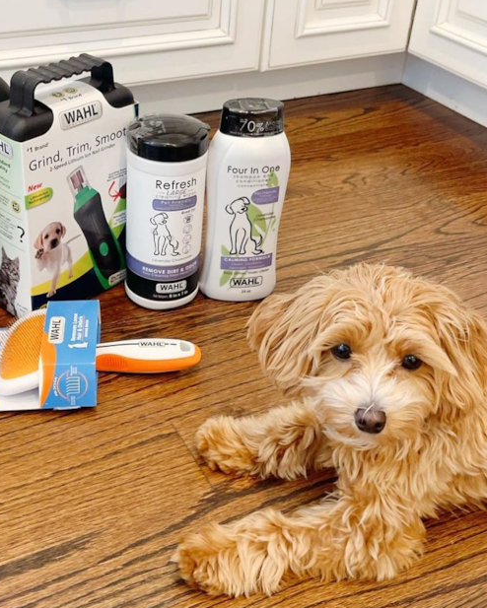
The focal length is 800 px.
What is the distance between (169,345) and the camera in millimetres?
997

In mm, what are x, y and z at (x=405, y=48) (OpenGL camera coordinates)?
(353, 555, -1711)

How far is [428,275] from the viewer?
48.3 inches

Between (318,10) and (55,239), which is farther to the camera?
(318,10)

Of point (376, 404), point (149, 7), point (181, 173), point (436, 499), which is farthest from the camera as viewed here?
point (149, 7)

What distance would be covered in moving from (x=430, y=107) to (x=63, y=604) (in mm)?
1377

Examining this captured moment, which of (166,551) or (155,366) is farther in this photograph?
(155,366)

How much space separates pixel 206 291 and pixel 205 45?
1.85ft

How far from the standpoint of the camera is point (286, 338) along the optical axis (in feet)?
2.52

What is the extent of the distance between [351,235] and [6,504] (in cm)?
71

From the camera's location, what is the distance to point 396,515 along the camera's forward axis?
2.61ft

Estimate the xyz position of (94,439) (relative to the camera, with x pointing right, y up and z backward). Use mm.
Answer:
(-169, -152, -908)

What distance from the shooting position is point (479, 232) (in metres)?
1.35

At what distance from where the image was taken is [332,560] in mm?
783

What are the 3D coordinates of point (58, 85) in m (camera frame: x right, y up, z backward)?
(-0.24, 0.28, -1.01)

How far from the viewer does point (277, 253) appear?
1.25 m

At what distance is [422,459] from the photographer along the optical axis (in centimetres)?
79

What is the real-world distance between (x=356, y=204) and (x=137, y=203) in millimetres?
499

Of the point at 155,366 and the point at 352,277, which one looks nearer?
the point at 352,277

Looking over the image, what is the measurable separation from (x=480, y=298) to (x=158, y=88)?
2.45ft

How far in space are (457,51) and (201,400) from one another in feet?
3.29

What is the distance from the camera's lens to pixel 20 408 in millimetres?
925

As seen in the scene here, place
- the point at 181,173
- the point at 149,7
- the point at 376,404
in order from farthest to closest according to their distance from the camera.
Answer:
the point at 149,7, the point at 181,173, the point at 376,404
